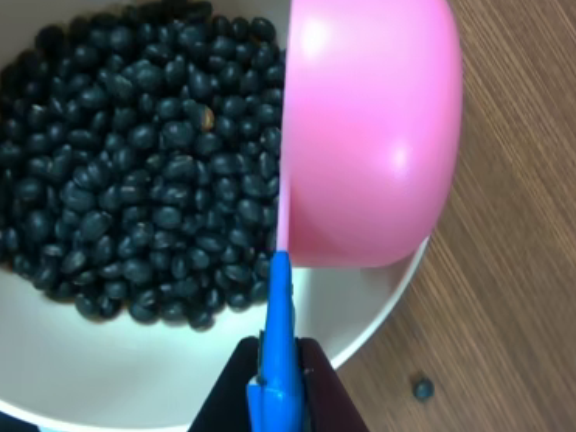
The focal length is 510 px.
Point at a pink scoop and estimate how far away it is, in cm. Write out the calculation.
Pixel: (373, 62)
Opposite edges: (285, 106), (460, 119)
Size in the image = √((460 - 285)² + (119 - 106)²) = 175 px
True size ≈ 3.7 cm
Depth = focal length · true size / size in the image = 510 · 3.7 / 175 = 10.8 cm
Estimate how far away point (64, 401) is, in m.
0.134
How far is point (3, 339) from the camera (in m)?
0.147
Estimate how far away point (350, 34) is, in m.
0.103
